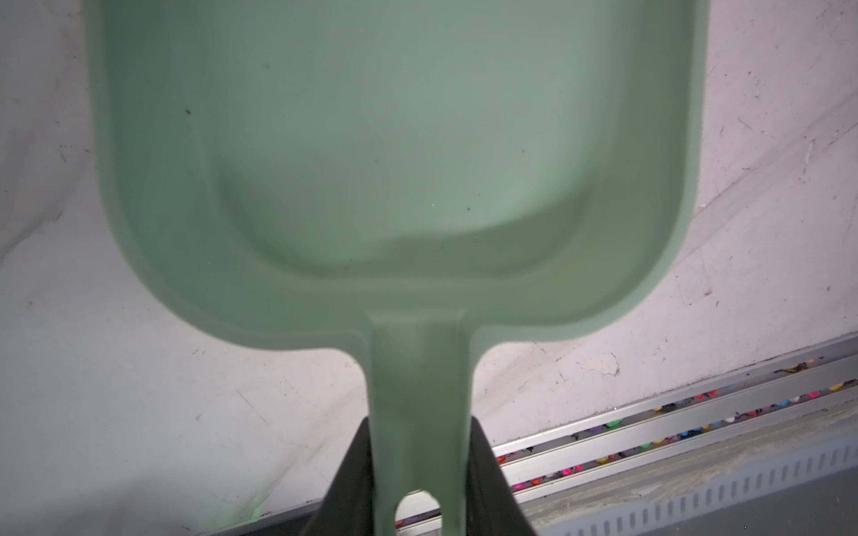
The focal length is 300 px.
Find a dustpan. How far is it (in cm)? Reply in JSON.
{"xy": [399, 153], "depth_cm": 9.5}
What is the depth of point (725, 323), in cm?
19.8
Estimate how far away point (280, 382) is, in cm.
17.7
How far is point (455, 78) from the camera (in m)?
0.092
